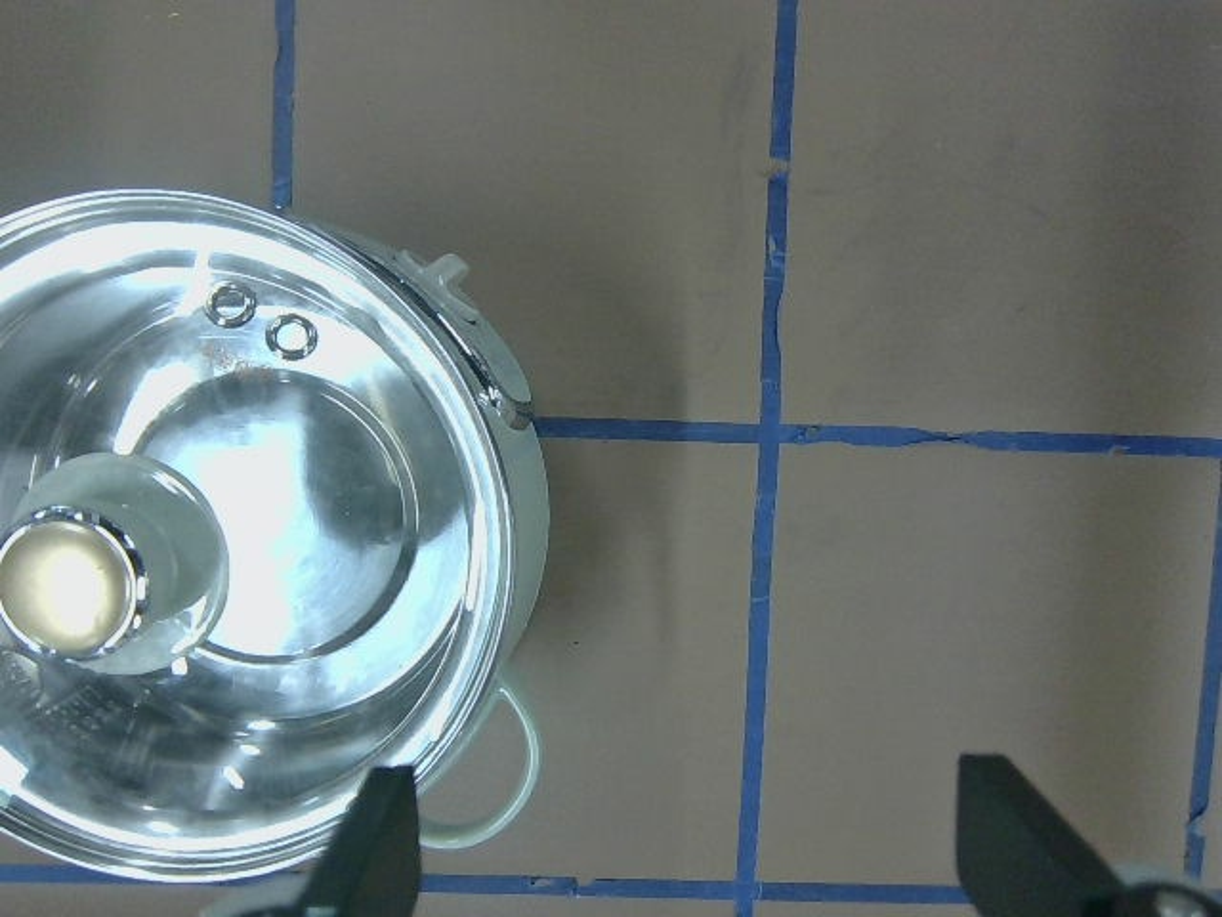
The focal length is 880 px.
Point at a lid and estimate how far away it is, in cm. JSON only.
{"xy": [193, 333], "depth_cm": 36.7}
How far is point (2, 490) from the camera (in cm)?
35.1
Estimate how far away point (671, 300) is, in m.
0.435
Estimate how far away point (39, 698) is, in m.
0.342
